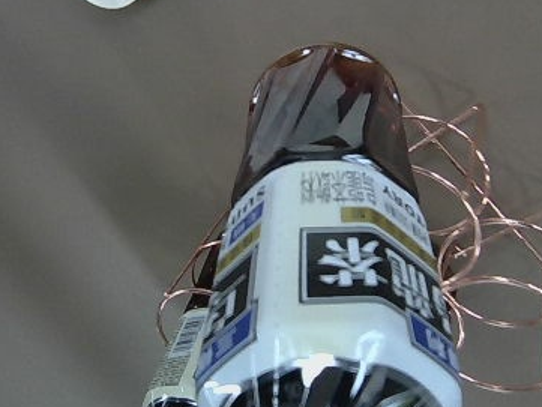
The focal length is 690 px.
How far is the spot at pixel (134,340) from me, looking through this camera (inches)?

27.5 inches.

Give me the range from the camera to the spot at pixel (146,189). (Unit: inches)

22.9 inches.

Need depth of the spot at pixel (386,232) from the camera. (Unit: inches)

7.0 inches.

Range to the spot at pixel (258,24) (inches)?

18.4 inches.

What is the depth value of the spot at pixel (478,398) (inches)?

23.5 inches.

